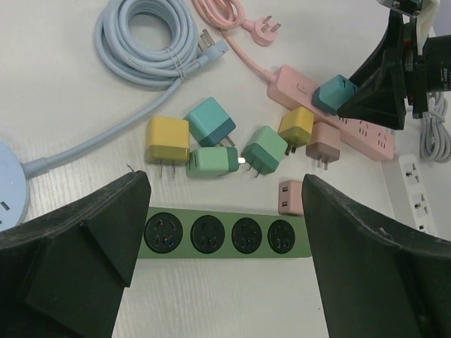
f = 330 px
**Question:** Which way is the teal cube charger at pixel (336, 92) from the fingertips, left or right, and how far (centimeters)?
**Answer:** 13.1 cm right

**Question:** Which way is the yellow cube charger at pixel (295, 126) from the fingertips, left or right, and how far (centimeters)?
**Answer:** 7.7 cm right

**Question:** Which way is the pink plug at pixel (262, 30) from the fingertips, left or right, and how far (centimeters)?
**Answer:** 3.9 cm right

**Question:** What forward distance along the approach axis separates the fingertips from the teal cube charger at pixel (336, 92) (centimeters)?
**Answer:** 22.9 cm

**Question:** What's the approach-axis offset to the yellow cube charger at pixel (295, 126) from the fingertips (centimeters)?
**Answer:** 18.4 cm

